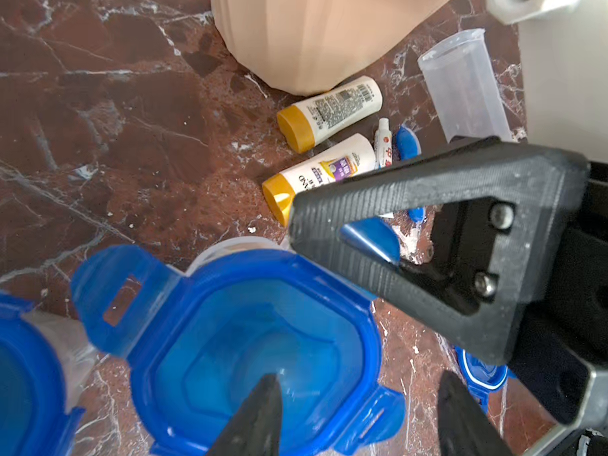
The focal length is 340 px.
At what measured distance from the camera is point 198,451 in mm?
138

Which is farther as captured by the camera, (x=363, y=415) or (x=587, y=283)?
(x=363, y=415)

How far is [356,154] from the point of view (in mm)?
328

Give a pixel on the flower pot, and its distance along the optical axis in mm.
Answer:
(311, 6), 208 mm

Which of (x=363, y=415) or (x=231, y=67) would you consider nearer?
(x=363, y=415)

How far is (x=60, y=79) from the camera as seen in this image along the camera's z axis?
0.273m

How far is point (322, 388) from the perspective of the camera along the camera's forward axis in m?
0.132

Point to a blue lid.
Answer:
(244, 343)

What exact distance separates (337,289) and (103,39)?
0.949 ft

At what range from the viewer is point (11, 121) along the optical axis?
25.9cm

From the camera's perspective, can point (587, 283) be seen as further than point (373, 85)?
No

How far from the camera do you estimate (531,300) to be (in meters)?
0.097

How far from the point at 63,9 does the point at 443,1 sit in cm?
28.8

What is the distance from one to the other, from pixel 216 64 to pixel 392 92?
0.666 feet

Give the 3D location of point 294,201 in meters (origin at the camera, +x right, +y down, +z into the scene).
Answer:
(-0.002, -0.008, 0.104)

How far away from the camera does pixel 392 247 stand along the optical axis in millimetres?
113

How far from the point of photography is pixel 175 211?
28.6cm

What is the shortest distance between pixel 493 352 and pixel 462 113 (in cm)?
33.9

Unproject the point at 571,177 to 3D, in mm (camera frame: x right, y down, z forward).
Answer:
(77, -14, 85)
